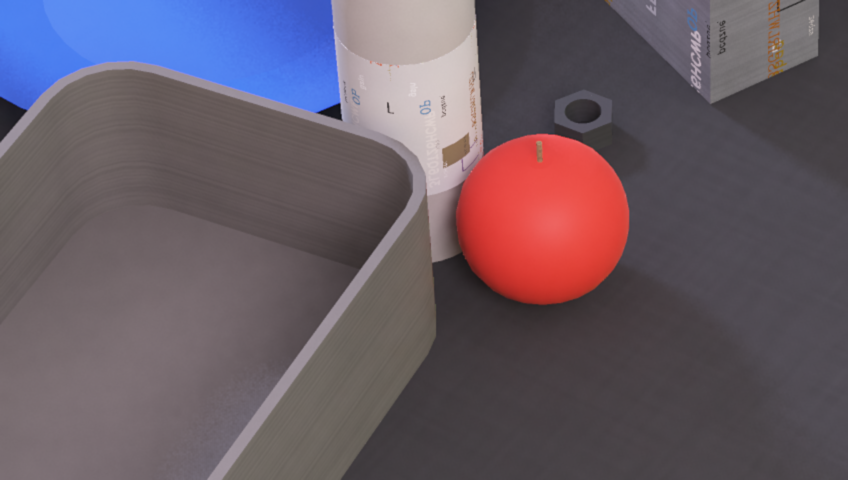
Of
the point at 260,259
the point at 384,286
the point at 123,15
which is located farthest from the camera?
the point at 123,15

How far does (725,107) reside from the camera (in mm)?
1720

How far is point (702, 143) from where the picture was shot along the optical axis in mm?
1703

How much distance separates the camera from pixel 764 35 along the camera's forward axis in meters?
1.712

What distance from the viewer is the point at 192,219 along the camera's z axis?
1681mm

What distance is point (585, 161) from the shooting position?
1604 millimetres

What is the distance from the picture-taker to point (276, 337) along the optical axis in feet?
5.328

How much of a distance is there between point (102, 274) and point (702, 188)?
0.268 meters

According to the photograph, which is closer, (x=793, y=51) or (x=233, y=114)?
(x=233, y=114)

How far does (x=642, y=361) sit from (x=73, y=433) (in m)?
0.242

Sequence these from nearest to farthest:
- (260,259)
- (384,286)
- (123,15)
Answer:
(384,286) < (260,259) < (123,15)

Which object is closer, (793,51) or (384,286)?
(384,286)

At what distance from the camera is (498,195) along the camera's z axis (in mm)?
1594

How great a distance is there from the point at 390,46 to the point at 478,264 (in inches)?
4.12

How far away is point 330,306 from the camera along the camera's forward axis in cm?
163.6

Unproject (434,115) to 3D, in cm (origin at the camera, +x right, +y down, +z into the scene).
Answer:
(0.4, -5.3, 159.9)

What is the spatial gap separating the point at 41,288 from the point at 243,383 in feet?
0.362

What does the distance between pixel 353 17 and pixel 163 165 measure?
0.472 ft

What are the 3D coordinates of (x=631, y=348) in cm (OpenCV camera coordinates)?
(8.8, 4.6, 161.2)

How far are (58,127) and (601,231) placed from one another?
0.240 meters

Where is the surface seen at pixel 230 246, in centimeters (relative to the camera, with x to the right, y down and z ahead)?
(-8.5, 0.3, 166.7)

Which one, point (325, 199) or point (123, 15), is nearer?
point (325, 199)

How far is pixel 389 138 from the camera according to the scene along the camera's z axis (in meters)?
1.592
